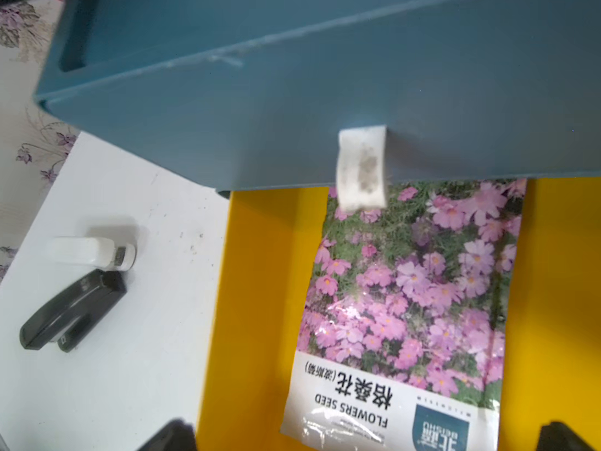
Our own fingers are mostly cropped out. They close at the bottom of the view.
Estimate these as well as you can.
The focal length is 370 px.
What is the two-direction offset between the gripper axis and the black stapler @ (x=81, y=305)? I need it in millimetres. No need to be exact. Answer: 281 mm to the left and 142 mm down
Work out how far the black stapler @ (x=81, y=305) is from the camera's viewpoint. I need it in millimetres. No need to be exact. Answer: ~374 mm
